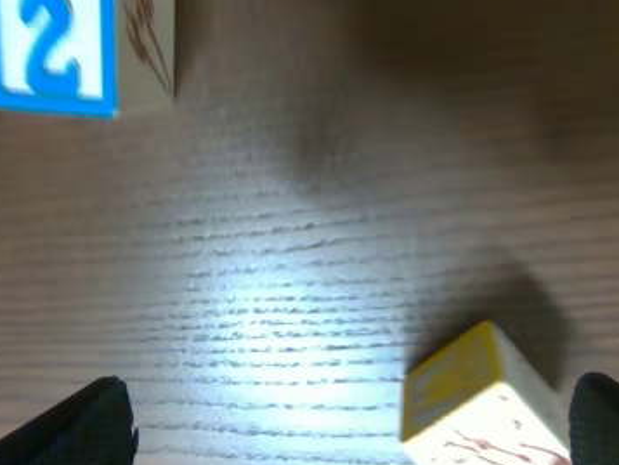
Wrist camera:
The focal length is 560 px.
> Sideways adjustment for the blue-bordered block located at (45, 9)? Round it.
My estimate is 6 cm left.
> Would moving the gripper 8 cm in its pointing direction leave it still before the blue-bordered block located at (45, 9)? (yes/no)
no
